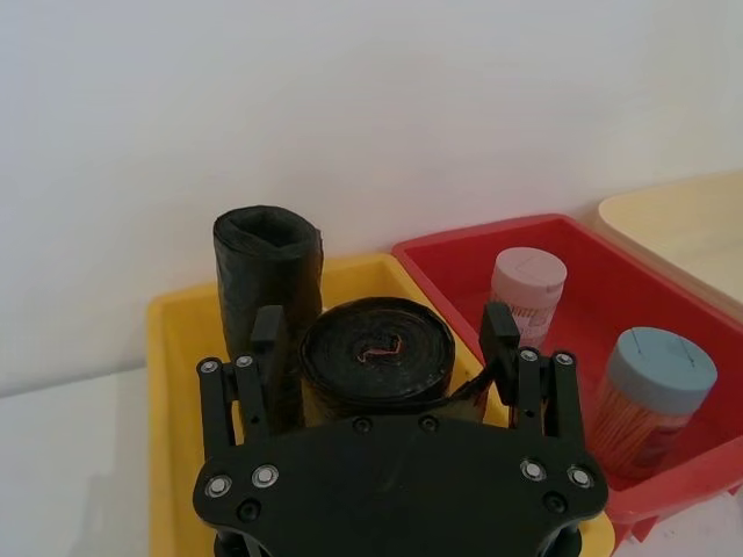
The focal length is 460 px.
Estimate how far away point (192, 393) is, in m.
0.316
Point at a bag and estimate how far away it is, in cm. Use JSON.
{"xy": [376, 362], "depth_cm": 13.4}
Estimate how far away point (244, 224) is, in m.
0.211
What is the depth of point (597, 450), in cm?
29.3
